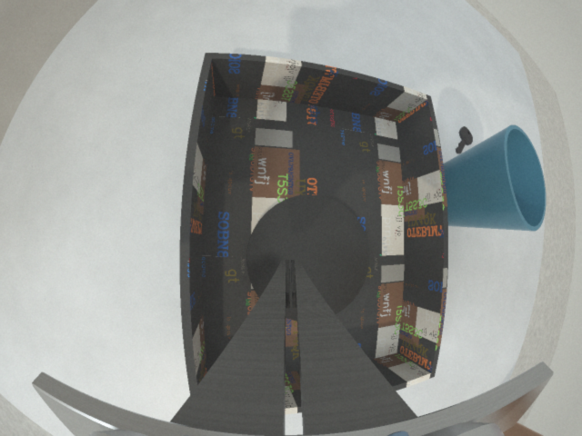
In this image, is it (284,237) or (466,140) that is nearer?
(284,237)

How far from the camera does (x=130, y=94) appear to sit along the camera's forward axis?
0.156 m

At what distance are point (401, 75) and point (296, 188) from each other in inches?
6.90

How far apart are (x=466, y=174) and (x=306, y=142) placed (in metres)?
0.117

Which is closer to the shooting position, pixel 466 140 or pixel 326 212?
pixel 326 212

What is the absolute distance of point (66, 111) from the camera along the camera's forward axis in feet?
0.463

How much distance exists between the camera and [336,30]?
20.4 cm

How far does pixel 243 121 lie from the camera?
0.171 metres

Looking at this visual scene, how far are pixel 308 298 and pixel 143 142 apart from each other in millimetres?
158

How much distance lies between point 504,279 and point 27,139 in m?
0.542

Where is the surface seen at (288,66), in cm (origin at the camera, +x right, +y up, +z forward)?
(-0.1, 9.4, 13.6)

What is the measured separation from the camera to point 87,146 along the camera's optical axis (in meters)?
0.145

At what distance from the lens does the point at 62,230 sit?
0.136 m

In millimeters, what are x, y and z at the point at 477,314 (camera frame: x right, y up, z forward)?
(211, -109, 212)

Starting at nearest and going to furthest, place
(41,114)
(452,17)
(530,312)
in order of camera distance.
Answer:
1. (41,114)
2. (530,312)
3. (452,17)

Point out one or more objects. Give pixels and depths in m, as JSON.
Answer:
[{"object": "tray", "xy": [336, 158], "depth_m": 0.184}, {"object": "cup", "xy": [491, 187], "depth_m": 0.115}, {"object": "key", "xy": [465, 139], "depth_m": 0.223}]

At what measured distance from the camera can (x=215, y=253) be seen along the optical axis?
0.159m

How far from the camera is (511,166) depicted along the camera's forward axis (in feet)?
0.459
